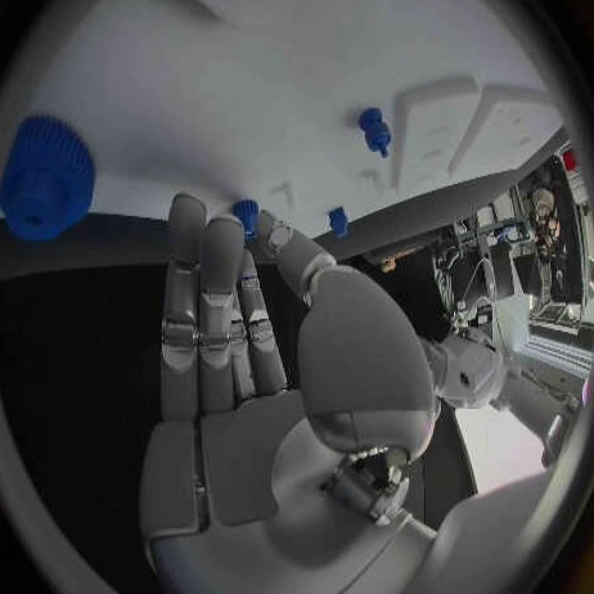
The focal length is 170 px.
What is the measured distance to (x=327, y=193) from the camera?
0.145 meters

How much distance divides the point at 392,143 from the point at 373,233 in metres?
0.299

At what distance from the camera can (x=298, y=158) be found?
94mm

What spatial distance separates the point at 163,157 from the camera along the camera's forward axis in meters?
0.057

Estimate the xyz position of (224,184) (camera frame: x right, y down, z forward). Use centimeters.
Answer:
(-4.6, -5.8, 9.5)

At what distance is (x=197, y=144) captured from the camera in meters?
0.061

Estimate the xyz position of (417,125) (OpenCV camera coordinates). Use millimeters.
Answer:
(71, -78, 67)

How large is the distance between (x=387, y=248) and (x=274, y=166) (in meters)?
1.332

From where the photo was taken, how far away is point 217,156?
7.3cm

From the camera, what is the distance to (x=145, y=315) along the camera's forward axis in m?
0.342

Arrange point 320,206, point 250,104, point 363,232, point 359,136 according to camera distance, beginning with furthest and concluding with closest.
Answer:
point 363,232, point 320,206, point 359,136, point 250,104

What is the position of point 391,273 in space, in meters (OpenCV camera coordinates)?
(1.485, -0.294, 2.492)

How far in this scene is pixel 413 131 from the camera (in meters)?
0.072

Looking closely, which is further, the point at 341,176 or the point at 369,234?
the point at 369,234

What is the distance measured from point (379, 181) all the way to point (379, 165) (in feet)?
0.094

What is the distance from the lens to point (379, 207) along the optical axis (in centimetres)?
20.5

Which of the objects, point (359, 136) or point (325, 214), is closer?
point (359, 136)

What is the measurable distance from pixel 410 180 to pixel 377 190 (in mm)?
36

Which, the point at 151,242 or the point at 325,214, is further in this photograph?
the point at 325,214

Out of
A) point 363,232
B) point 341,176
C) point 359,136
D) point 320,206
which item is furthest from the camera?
point 363,232

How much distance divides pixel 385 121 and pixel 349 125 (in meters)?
0.023

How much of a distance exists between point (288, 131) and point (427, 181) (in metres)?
0.167

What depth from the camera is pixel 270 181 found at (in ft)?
0.359
